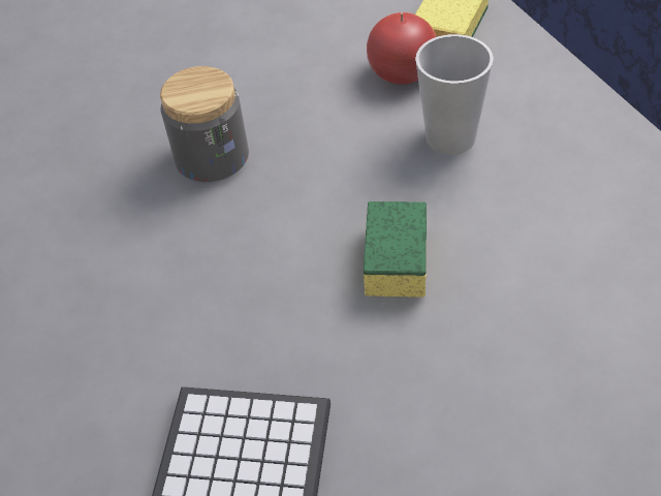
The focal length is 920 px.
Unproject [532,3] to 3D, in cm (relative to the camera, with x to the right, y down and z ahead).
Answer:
(37.0, -44.7, 168.3)

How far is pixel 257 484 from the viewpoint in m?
0.73

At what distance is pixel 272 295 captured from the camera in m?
0.87

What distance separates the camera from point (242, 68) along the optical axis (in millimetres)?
1087

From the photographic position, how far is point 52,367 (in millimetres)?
831

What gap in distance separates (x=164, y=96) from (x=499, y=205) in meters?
0.35

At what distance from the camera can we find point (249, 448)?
29.36 inches

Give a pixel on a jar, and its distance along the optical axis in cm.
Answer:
(203,123), 90.6 cm

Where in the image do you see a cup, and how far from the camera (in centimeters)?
(452, 98), 90.1 centimeters

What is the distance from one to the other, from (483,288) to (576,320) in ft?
0.29

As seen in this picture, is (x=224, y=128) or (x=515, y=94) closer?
(x=224, y=128)

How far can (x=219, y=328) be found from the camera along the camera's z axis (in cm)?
84.6

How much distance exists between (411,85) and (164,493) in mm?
545

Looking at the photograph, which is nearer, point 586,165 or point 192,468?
point 192,468

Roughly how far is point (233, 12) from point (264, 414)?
1.942 ft

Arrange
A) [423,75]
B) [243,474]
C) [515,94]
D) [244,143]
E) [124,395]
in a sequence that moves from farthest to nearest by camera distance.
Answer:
[515,94] → [244,143] → [423,75] → [124,395] → [243,474]

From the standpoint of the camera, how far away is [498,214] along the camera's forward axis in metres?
0.91

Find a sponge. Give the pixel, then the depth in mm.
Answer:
(396, 249), 842 mm

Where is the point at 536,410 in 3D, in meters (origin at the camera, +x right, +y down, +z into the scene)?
(0.172, 0.136, 0.770)

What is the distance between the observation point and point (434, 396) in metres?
0.79
